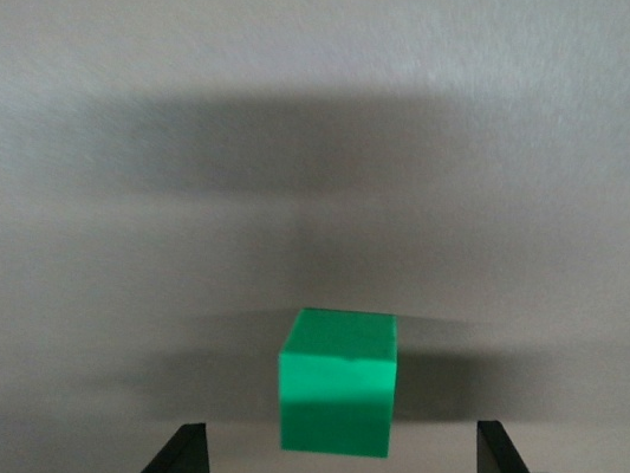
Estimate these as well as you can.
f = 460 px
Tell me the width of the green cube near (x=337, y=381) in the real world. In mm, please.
Approximately 36 millimeters
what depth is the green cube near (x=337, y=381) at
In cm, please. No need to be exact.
Approximately 14 centimeters
